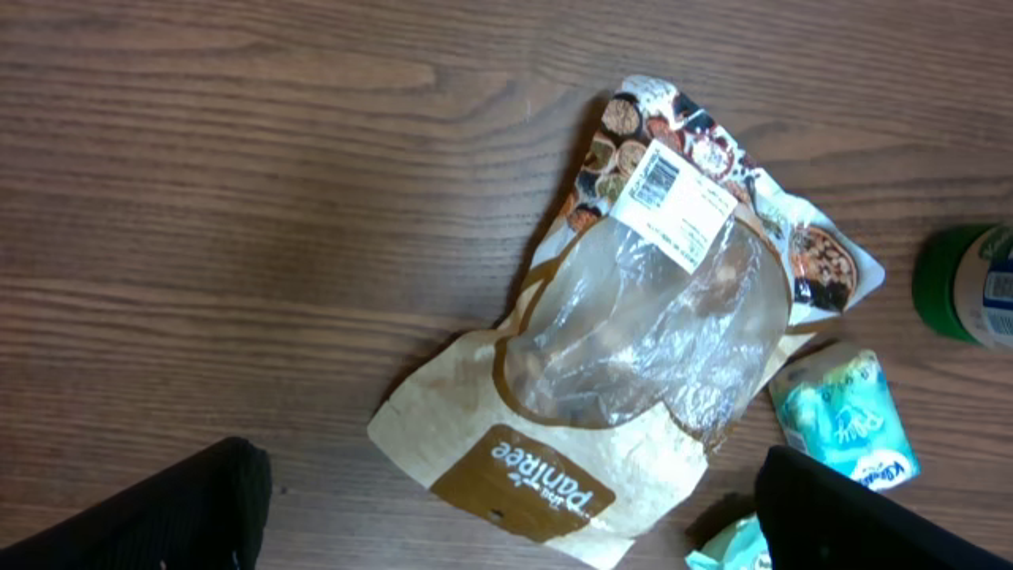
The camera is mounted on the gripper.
The white barcode sticker at x=673, y=206 measures 0.046 metres across.
